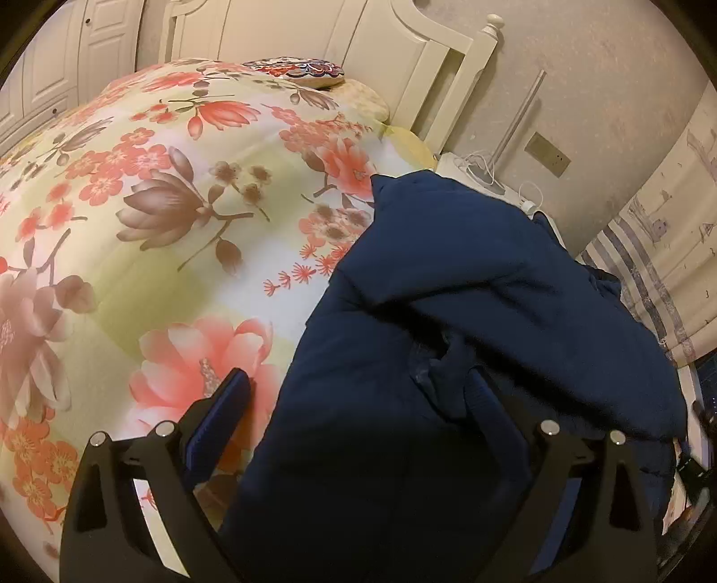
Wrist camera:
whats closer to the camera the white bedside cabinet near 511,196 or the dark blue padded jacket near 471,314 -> dark blue padded jacket
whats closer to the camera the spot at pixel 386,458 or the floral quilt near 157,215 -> spot at pixel 386,458
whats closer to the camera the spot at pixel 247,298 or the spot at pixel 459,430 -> spot at pixel 459,430
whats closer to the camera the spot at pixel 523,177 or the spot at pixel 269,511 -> spot at pixel 269,511
